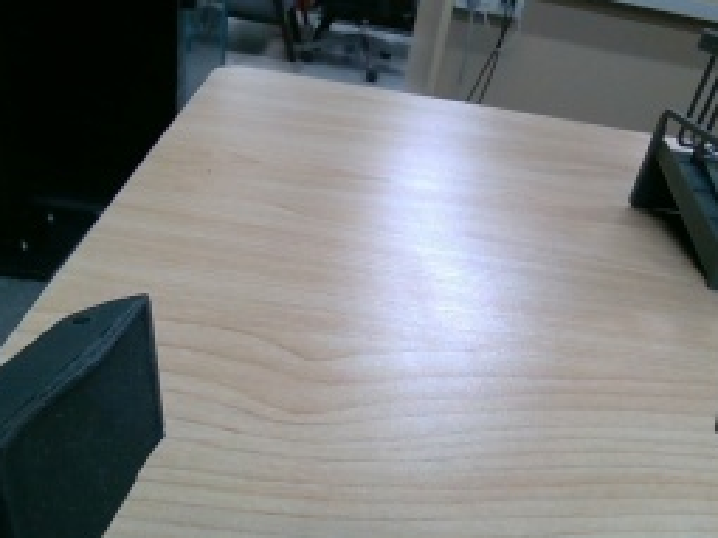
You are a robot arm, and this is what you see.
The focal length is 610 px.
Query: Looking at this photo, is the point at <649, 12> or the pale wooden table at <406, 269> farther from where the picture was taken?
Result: point at <649, 12>
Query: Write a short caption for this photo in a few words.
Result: Mostly empty table in an indoor workspace
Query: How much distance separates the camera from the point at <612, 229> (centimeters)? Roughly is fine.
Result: 33
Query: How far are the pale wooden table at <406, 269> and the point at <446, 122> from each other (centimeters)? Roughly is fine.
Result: 23
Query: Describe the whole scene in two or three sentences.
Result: A mostly bare table with a light wood-grain surface fills most of the view, with a bright patch of reflected light on it. A dark gripper finger juts in at the lower left, and a black rack-like object sits at the right edge. Behind the table are a pale wall with hanging cables and the wheeled base of a chair.
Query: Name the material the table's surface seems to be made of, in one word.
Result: Wood
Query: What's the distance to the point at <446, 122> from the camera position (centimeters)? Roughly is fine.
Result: 46
